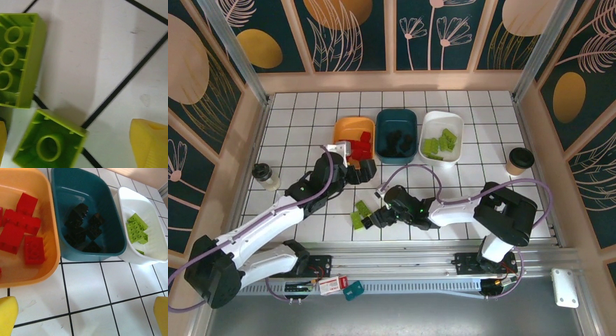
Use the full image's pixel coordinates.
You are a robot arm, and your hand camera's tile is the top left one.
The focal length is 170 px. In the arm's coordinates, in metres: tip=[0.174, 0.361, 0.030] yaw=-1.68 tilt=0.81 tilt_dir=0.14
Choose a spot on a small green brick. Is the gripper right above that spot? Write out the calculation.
Small green brick: at (50, 144)
Where the gripper would land: (69, 129)
Error right in the image: about -0.014 m
Error up in the image: about -0.010 m
Image right, in the arm's axes = (cos(yaw), sin(yaw)) = (cos(-1.68), sin(-1.68)) = (-0.109, -0.994)
Image up, in the arm's axes = (-sin(yaw), cos(yaw)) = (0.994, -0.109)
Move = error right * image right + error up * image up = -0.014 * (-0.109, -0.994) + (-0.010) * (0.994, -0.109) = (-0.008, 0.015) m
Goal = tip + move = (0.174, 0.361) + (-0.008, 0.015) = (0.166, 0.376) m
Length of the move = sqrt((-0.008)^2 + 0.015^2) = 0.017 m
Lined up (within 0.02 m)? 0.017 < 0.02, so yes
